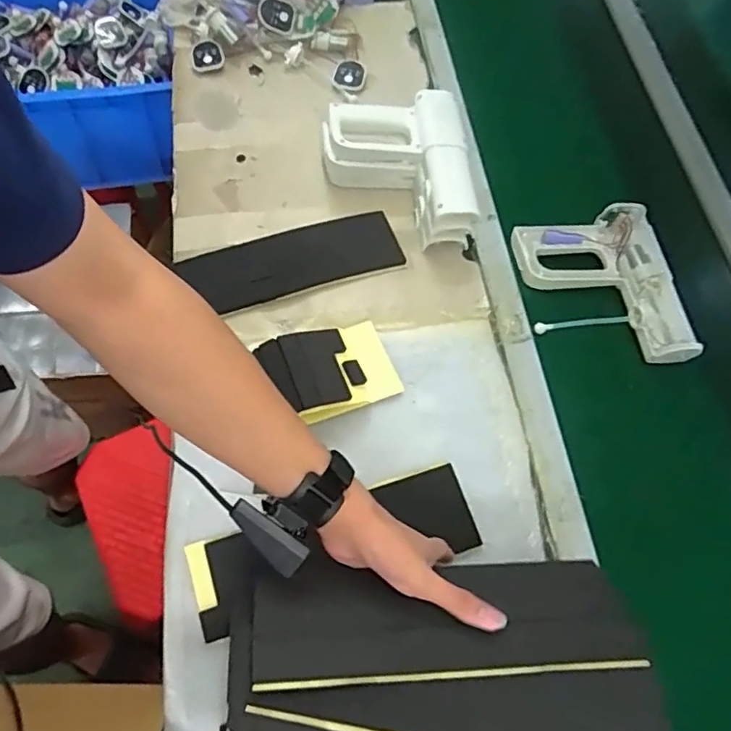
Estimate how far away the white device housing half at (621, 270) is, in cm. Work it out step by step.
Edge pixels: (611, 203), (677, 363)
Physical size: about 22.3 cm
Size in the image = sqrt((677 - 611)^2 + (363 - 203)^2) = 173 px
Focal length: about 580 px
Distance = focal length * physical size / size in the image = 580 * 22.3 / 173 = 74.8 cm
